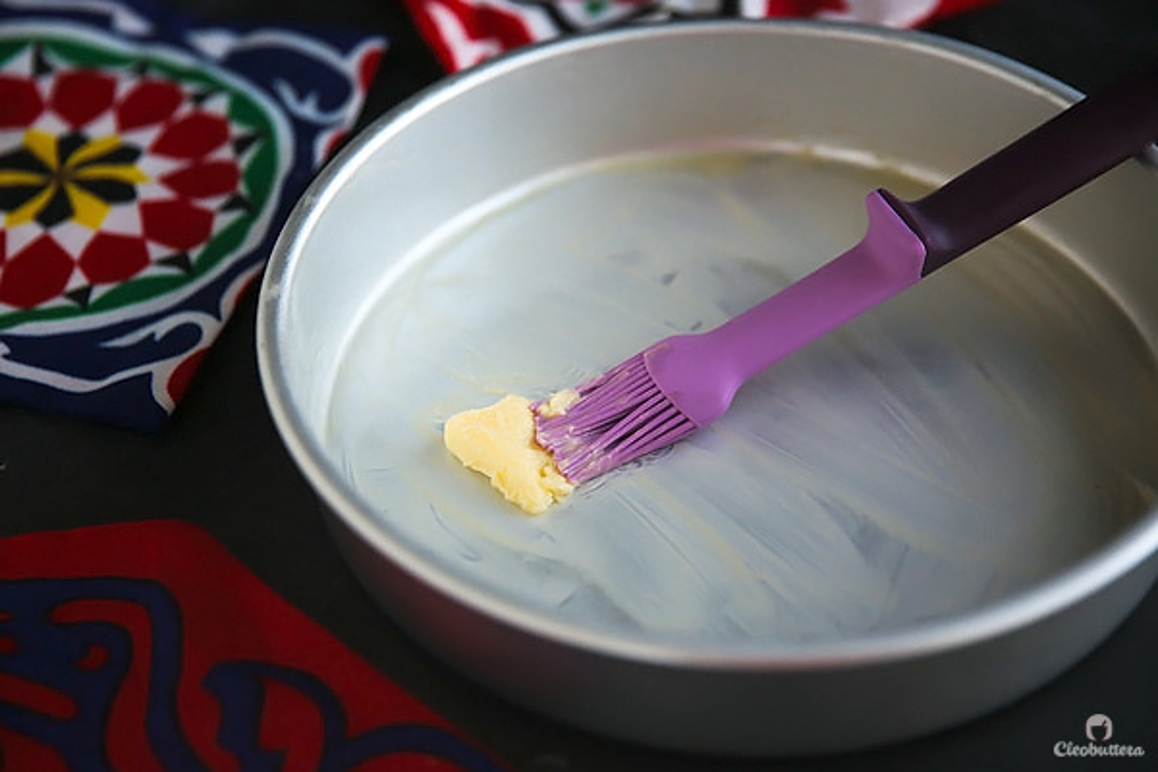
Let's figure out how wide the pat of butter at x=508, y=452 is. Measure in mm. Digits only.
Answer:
21
